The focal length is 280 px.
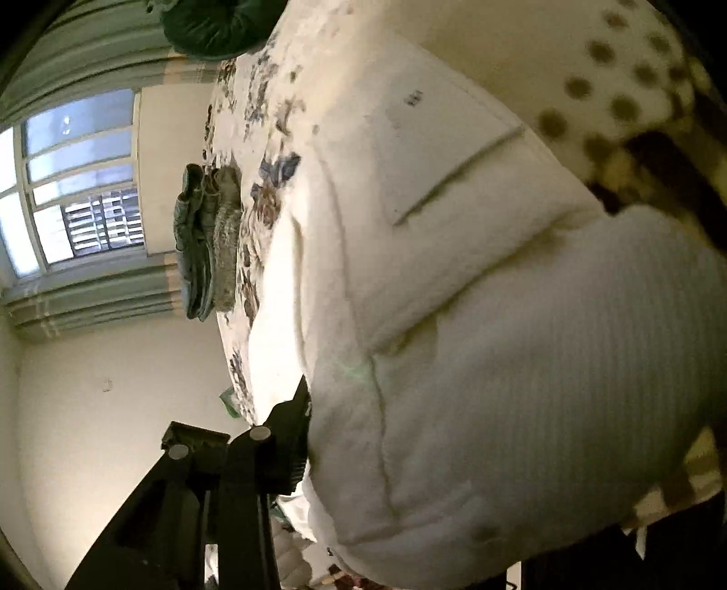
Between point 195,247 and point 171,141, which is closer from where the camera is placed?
point 195,247

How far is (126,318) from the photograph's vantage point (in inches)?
68.72

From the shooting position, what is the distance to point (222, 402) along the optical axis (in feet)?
5.886

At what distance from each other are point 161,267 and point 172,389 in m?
0.922

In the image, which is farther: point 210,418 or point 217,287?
point 210,418

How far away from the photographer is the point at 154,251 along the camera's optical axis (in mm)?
1640

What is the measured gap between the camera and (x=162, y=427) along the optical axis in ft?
4.874

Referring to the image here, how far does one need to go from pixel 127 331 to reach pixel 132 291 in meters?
0.438

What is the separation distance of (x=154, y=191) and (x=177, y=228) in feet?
4.861

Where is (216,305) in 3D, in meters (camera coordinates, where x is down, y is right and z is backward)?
(0.002, -0.315, -0.539)

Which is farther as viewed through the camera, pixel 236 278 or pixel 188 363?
pixel 188 363

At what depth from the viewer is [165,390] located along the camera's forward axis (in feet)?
5.447

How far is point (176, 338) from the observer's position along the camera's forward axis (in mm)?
1952

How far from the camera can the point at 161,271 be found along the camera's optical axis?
1.677 m

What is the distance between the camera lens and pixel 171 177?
4.327 ft

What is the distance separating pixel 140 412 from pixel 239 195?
2.049m

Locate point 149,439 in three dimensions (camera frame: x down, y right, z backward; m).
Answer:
(0.974, -1.548, -1.390)
